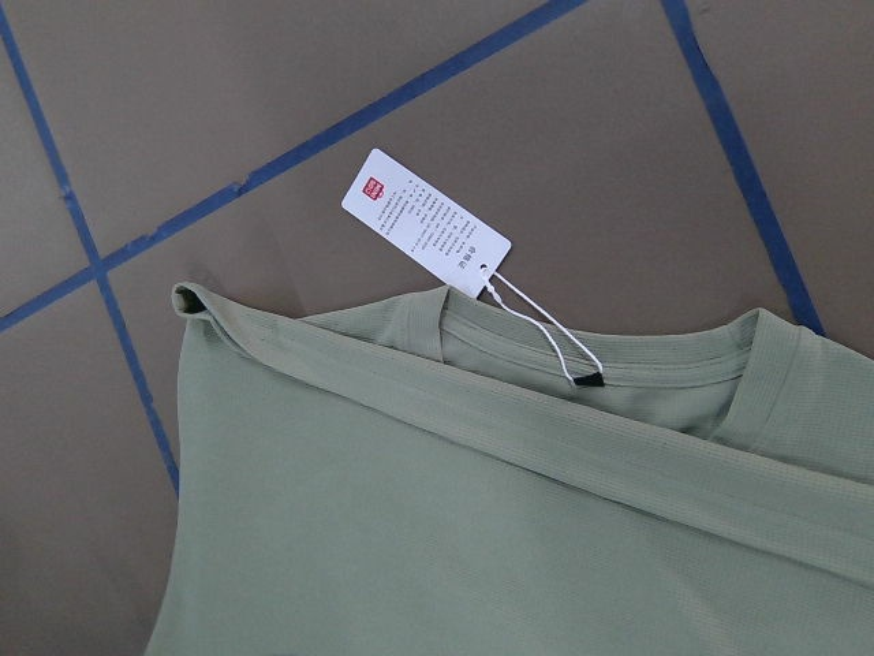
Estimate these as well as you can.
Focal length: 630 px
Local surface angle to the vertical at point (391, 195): 89°
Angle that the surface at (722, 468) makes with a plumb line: 89°
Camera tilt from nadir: 18°
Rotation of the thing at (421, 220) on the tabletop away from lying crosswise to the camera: 35°
